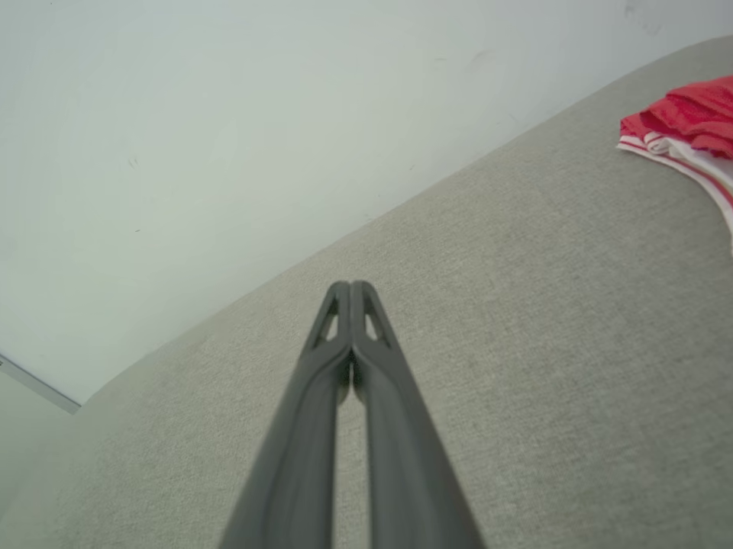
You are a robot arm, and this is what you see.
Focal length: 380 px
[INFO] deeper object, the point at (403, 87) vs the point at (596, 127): The point at (403, 87).
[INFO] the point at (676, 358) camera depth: 17.4 cm.
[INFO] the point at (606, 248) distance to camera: 23.5 cm.
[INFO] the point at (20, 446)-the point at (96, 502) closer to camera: The point at (96, 502).
